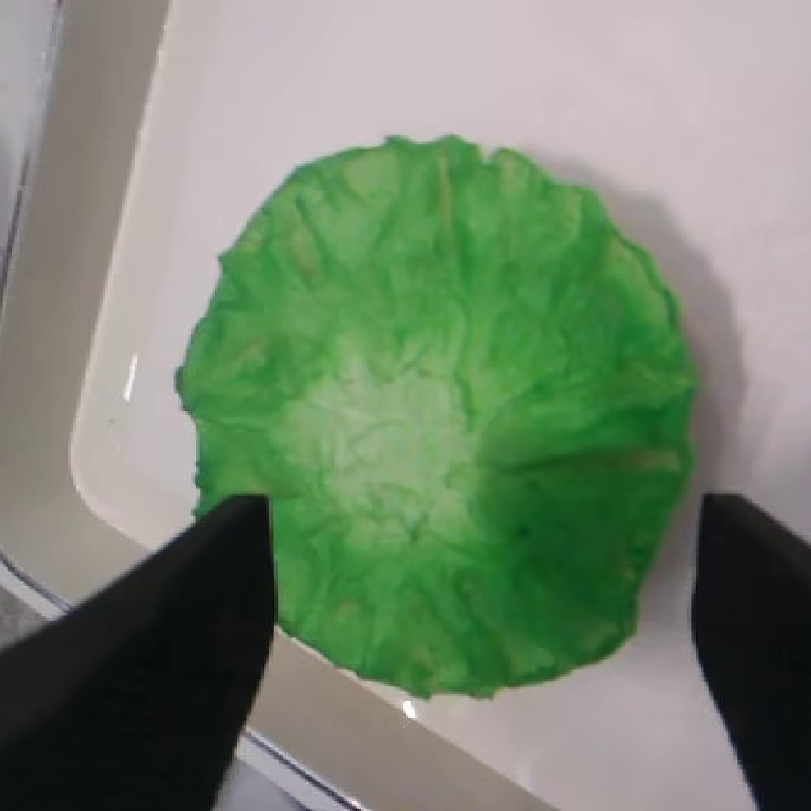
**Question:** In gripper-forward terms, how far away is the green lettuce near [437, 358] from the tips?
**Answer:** 5.6 centimetres forward.

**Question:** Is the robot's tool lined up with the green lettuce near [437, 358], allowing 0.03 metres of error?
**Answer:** Yes.

